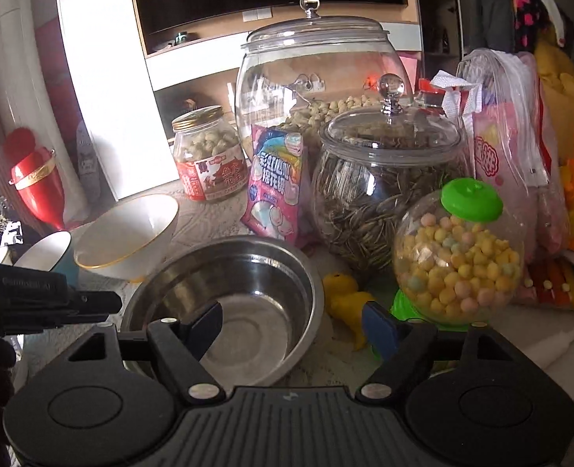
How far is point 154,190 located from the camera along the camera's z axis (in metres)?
1.64

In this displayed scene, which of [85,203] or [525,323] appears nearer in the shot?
[525,323]

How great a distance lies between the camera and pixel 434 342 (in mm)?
75

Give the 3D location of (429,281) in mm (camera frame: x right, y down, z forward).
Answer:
(81, 27, 151)

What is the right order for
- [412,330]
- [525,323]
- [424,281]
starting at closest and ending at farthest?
[412,330]
[424,281]
[525,323]

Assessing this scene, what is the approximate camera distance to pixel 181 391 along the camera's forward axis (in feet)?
0.18

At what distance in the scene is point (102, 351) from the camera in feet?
0.23

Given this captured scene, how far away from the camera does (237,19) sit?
1.41 m

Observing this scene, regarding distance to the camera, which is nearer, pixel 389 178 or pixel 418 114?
pixel 389 178

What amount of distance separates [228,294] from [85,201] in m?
1.82

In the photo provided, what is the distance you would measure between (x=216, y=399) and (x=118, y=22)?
1.80 metres

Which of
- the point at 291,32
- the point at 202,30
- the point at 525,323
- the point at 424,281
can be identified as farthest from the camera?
the point at 202,30

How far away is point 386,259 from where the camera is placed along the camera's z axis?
0.23m

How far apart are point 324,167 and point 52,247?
1.380ft

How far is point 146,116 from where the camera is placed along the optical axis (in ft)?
4.71

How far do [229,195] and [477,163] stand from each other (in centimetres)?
37.6

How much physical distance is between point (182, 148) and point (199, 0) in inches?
57.19

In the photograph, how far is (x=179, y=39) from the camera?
4.392ft

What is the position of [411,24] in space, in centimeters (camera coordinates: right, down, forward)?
(84.0, -142.4, 148.1)

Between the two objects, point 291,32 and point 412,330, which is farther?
point 291,32

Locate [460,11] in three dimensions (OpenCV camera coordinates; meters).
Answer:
(1.319, -1.705, 1.441)

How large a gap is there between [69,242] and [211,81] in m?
1.73

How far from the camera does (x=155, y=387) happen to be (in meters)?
0.05
